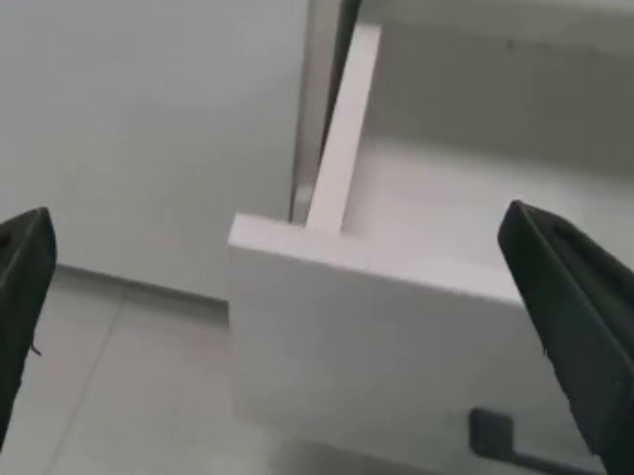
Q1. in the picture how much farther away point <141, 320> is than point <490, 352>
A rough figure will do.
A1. around 0.48 metres

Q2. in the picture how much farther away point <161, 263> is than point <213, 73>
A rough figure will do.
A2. around 0.19 metres

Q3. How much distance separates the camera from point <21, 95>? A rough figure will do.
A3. around 0.48 metres

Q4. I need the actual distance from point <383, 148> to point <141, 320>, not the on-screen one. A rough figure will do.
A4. around 0.42 metres

